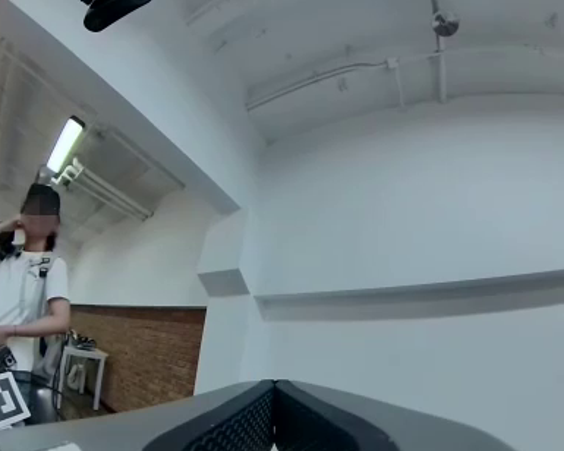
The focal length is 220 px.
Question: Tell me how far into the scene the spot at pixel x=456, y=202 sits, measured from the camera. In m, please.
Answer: 1.14 meters

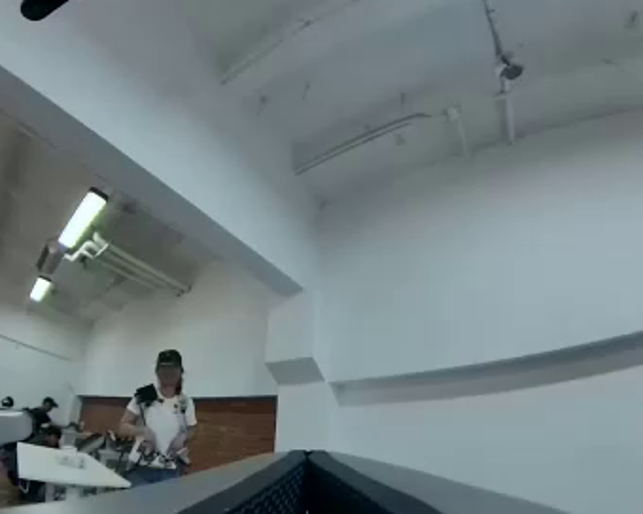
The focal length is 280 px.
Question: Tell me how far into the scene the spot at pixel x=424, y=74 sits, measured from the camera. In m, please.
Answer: 1.92 meters

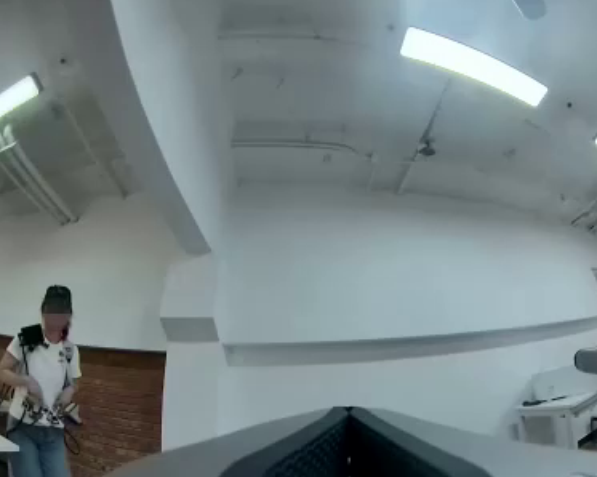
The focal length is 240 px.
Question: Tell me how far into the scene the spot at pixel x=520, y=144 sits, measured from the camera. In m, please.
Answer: 2.03 meters

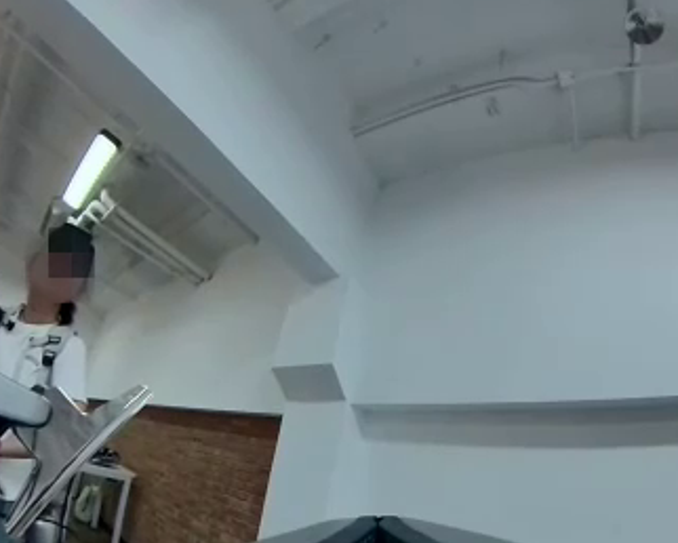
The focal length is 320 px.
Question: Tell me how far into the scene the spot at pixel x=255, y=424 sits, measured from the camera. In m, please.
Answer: 1.91 meters

